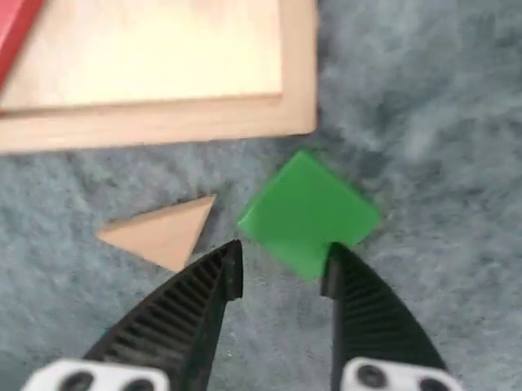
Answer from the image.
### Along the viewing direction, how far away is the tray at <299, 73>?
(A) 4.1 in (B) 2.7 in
A

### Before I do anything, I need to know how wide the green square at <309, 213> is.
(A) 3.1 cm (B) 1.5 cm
A

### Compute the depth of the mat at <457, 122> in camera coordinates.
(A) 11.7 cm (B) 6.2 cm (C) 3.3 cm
A

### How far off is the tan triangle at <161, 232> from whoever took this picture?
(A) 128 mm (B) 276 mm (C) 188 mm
A

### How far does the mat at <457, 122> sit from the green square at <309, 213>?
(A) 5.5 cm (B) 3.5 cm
A

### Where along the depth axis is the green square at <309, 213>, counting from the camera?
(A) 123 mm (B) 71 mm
A

